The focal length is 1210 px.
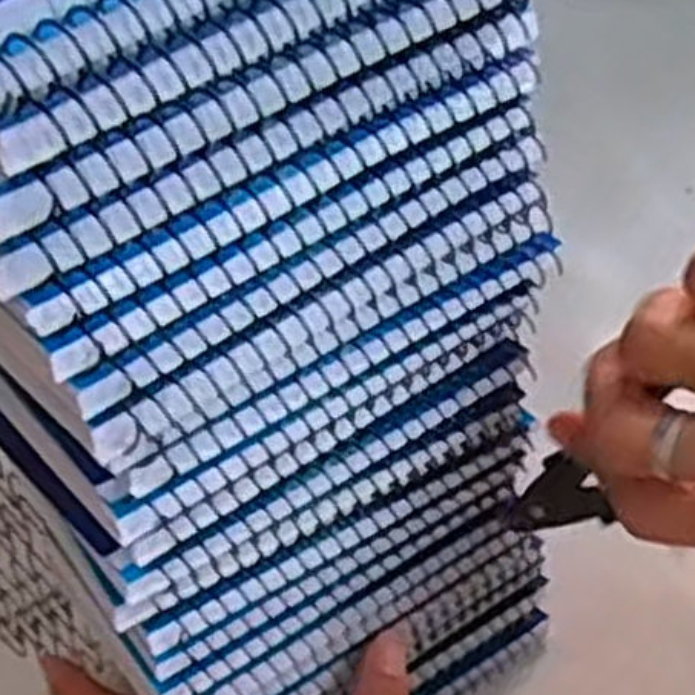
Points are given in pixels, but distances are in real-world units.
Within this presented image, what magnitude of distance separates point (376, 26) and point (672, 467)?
5.11 inches

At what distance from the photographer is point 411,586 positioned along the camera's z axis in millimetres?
372

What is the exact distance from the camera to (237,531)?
12.06 inches

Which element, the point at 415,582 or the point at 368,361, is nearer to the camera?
the point at 368,361

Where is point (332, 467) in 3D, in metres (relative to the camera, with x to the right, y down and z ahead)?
(-0.004, 0.032, 0.316)

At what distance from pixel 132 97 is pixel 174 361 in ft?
0.187

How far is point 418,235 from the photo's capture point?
0.287m

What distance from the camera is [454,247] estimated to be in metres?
0.296

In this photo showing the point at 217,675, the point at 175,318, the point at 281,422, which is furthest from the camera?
the point at 217,675

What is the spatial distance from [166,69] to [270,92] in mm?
23

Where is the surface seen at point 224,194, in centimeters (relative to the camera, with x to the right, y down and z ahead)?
(-2.4, -3.0, 24.5)

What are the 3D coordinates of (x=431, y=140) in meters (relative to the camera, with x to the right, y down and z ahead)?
(0.019, -0.045, 0.272)

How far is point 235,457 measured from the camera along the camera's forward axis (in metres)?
0.291

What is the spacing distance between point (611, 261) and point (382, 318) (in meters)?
0.334

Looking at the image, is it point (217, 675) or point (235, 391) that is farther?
point (217, 675)

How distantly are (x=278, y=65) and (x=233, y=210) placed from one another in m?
0.030

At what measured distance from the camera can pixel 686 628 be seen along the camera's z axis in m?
0.421

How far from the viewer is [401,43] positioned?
0.250m

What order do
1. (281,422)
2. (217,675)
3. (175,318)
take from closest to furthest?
(175,318) → (281,422) → (217,675)

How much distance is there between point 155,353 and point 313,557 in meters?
0.109

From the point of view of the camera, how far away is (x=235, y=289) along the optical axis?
0.258 meters

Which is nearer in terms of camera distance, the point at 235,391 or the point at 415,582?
the point at 235,391

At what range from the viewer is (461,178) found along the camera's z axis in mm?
289
